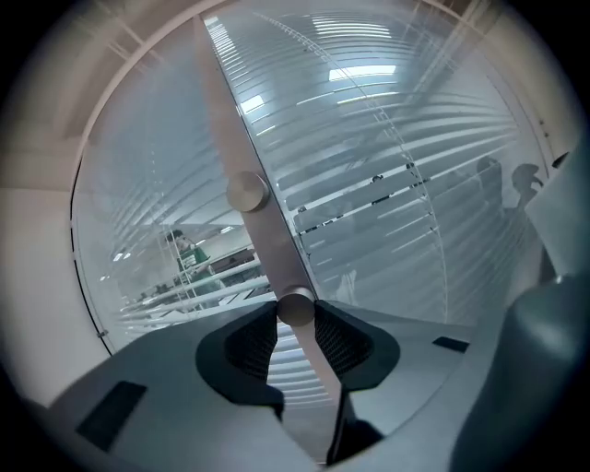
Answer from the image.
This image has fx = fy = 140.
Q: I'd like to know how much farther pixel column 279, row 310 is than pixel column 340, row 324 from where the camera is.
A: About 3.0 centimetres.
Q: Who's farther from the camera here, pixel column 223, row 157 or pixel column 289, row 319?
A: Pixel column 223, row 157 is the more distant one.
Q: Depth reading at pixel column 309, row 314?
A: It's 9.6 centimetres away.
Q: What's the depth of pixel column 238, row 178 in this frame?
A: 11.3 centimetres from the camera.
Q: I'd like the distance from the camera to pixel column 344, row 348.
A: Its depth is about 6.5 centimetres.
